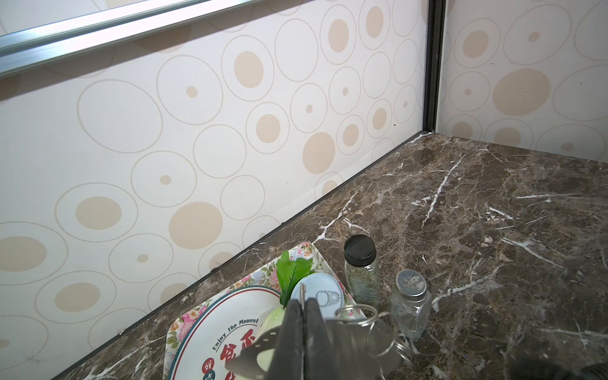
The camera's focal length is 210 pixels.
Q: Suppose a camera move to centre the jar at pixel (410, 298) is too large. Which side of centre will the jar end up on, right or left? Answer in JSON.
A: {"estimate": "left"}
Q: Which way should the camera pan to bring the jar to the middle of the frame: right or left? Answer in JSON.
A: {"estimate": "right"}
